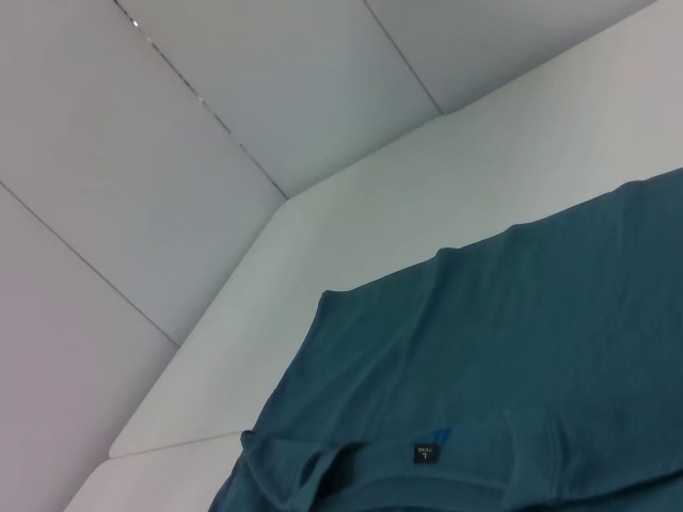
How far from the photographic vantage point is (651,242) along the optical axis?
468 millimetres

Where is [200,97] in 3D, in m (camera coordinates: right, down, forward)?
(-0.263, -0.288, 1.160)

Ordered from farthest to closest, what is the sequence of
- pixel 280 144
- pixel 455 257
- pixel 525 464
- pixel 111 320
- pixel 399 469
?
pixel 280 144, pixel 111 320, pixel 455 257, pixel 399 469, pixel 525 464

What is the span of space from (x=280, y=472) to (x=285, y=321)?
0.27 metres

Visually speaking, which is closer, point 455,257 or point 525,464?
point 525,464

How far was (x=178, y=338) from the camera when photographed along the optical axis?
3.421 ft

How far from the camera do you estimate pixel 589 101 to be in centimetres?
71.5

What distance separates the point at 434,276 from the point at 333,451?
204mm

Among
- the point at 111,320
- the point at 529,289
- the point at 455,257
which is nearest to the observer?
the point at 529,289

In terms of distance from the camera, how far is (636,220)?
499 millimetres

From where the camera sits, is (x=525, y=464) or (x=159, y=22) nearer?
(x=525, y=464)

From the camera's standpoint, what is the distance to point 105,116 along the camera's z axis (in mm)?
1034

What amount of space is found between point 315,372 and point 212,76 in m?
0.66

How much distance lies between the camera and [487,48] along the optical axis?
920 mm

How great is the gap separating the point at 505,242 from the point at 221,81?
0.69 metres

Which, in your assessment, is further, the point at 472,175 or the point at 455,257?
the point at 472,175

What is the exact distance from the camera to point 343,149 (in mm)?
1133

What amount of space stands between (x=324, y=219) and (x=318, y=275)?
0.624 feet

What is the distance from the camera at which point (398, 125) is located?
1.06 meters

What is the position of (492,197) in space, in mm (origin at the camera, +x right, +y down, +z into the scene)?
(156, -65, 694)

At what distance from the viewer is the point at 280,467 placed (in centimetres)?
56.9

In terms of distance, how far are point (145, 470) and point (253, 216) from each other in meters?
0.55

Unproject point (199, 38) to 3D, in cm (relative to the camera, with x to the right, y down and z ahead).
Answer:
(-24.5, -36.3, 107.5)
